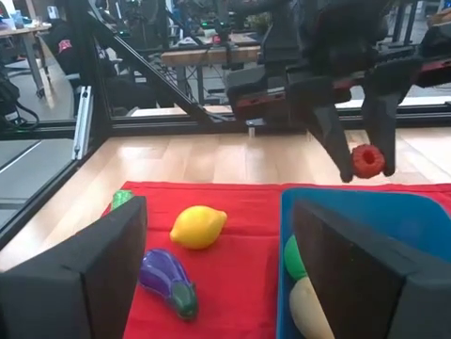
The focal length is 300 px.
Q1. If this image were a map with north pointing up, which of the green ball at pixel (292, 262) or the beige potato at pixel (311, 324) would lie further north?
A. the green ball
B. the beige potato
A1. A

Q2. If a loop walks image rows from top to bottom, which of the green ball at pixel (292, 262) or the beige potato at pixel (311, 324) does it hit first?
A. the green ball
B. the beige potato
A2. A

Q3. Suppose the green ball at pixel (292, 262) is slid to the right in the camera's view while the gripper stays still. Relative to the gripper, is the green ball at pixel (292, 262) moving away from it or toward it?
A. away from it
B. toward it
A3. A

Q4. If a spotlight crossed the photo starting at the left edge, would it light the beige potato at pixel (311, 324) after or before lighting the centre?
A. after
B. before
A4. A

